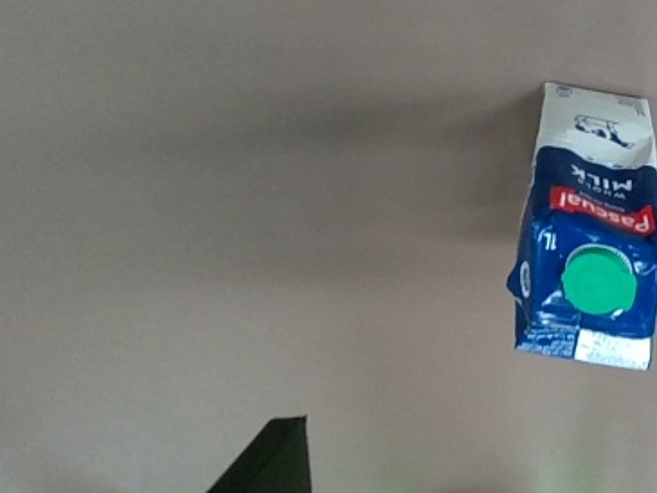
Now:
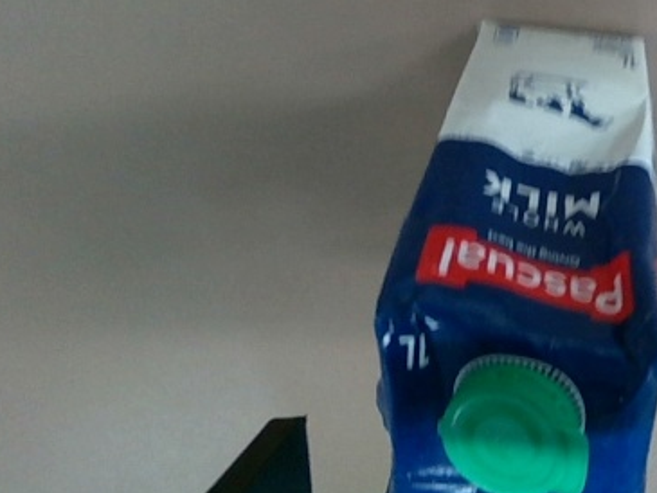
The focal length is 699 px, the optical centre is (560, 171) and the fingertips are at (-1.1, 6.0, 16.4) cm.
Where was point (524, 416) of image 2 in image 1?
[605, 270]
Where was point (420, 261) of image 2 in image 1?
[550, 200]
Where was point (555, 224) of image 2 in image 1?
[609, 192]
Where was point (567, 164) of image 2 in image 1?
[612, 165]
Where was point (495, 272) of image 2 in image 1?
[586, 208]
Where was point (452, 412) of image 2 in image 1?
[568, 270]
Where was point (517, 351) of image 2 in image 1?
[599, 244]
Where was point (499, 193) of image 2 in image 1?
[579, 175]
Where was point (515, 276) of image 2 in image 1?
[595, 211]
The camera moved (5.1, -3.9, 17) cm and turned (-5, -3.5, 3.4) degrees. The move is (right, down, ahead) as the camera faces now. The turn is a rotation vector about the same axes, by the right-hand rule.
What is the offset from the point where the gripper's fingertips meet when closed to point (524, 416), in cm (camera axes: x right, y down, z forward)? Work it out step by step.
In image 1: (605, 270)
Lens distortion: small
With the camera's turn undone = (605, 270) rotated by (5, 3.5, -3.4) degrees = (652, 205)
Shift in y = 205 - 416 = -211 px
Pixels from centre = 205 - 171 = 34 px
Depth = (focal length * move down - pixels from centre * move ahead) / shift = (699 * (-3.9) - 34 * 17) / (-211) = (-2726.1 - 578) / (-211) = -3304.1 / (-211) = 15.7 cm
Right of the camera = (x - centre x) * depth / focal length = (524 - 560) * 15.7 / 699 = -0.8 cm
Down from the camera = (y - centre y) * depth / focal length = (416 - 171) * 15.7 / 699 = 5.5 cm
Offset = (right, down, depth) - fingertips = (-0.8, 5.5, 15.7) - (-1.1, 6.0, 16.4) = (0.3, -0.5, -0.7) cm
If I closed now, would that point be between the fingertips? yes
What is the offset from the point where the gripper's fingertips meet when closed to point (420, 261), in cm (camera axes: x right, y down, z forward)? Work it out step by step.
In image 1: (550, 200)
Lens distortion: small
With the camera's turn undone = (550, 200) rotated by (5, 3.5, -3.4) degrees = (593, 138)
Shift in x = 593 - 420 = 173 px
Pixels from centre = 593 - 560 = 33 px
Depth = (focal length * move right - pixels from centre * move ahead) / shift = (699 * 5.1 - 33 * 17) / 173 = (3564.9 - 561) / 173 = 3003.9 / 173 = 17.4 cm
Right of the camera = (x - centre x) * depth / focal length = (420 - 560) * 17.4 / 699 = -3.5 cm
Down from the camera = (y - centre y) * depth / focal length = (261 - 171) * 17.4 / 699 = 2.2 cm
Offset = (right, down, depth) - fingertips = (-3.5, 2.2, 17.4) - (-1.1, 6.0, 16.4) = (-2.4, -3.8, 1.0) cm
If I closed now, would that point be between the fingertips? no
